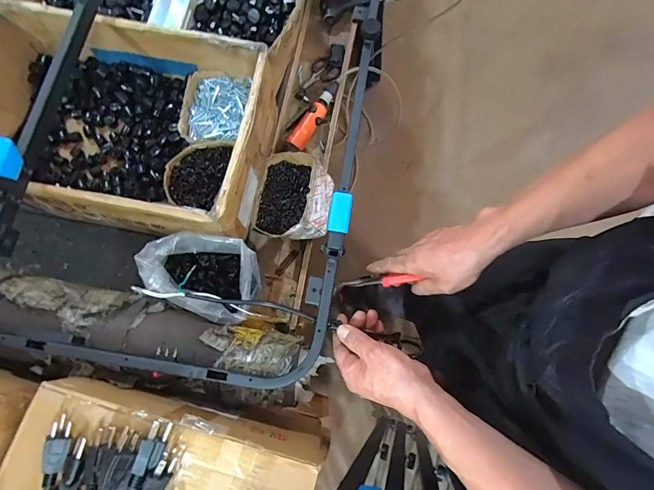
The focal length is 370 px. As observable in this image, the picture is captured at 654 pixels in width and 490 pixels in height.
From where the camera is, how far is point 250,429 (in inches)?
18.52

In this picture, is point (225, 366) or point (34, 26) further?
point (34, 26)

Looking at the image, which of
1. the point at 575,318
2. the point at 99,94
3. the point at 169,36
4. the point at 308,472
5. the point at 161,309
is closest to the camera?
the point at 575,318

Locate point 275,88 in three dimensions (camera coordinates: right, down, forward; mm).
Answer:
(-106, -324, 775)

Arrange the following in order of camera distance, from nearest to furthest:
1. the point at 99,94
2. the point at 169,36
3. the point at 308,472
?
the point at 308,472 → the point at 169,36 → the point at 99,94

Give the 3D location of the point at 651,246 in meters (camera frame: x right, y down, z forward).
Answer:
(0.250, 0.001, 0.288)

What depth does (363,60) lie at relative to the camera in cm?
62.2

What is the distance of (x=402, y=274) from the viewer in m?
0.515

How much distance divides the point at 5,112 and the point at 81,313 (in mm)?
529

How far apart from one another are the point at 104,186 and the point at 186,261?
26.8 cm

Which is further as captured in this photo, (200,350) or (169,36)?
(169,36)

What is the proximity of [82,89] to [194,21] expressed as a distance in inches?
10.97

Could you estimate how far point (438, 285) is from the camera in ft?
1.612

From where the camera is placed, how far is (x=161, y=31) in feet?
2.222

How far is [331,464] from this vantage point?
1282mm

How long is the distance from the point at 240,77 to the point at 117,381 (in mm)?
591

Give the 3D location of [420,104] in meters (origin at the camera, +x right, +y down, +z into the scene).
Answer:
(0.467, -0.699, 1.866)

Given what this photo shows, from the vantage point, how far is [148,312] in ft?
1.820

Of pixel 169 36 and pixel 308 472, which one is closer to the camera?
pixel 308 472

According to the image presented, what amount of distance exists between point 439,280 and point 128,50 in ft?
2.412

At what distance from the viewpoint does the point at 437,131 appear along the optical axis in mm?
1579

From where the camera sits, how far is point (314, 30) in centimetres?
96.2

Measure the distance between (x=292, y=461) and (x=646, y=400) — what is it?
0.334m
